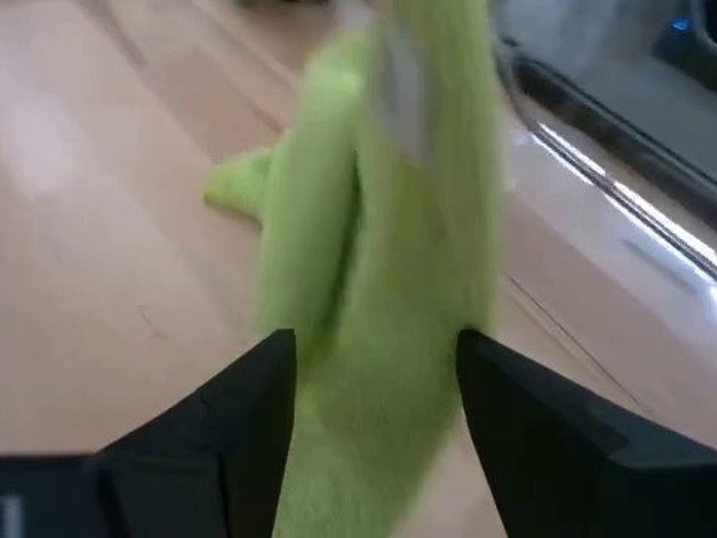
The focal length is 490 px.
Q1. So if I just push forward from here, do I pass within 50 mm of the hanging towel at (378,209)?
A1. yes

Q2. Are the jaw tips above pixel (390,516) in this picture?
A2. Yes.

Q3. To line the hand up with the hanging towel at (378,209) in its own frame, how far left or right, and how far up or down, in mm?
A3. Left 3 mm; up 30 mm.

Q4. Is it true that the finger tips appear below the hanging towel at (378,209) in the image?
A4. Yes.

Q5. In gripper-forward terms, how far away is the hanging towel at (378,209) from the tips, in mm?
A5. Approx. 12 mm.

